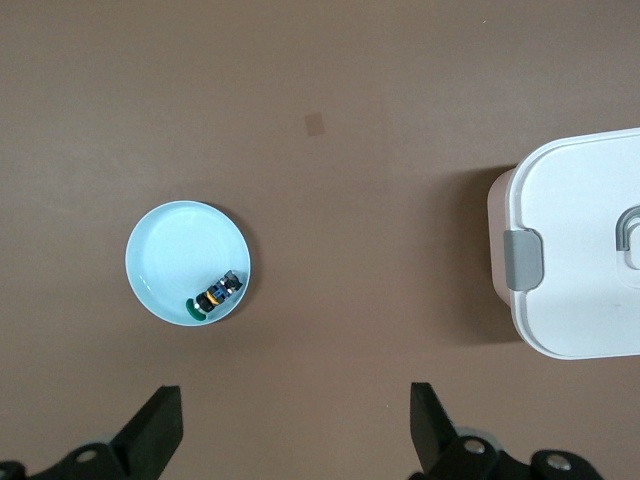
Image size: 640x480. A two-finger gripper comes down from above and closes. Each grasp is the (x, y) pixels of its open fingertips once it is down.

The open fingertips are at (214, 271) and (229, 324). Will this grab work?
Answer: Yes

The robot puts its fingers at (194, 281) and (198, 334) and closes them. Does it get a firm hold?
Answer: Yes

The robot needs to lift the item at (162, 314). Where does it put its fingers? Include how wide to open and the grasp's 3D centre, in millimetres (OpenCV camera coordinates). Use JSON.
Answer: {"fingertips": [[200, 285], [219, 324]], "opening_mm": 67, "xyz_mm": [-169, 91, 577]}

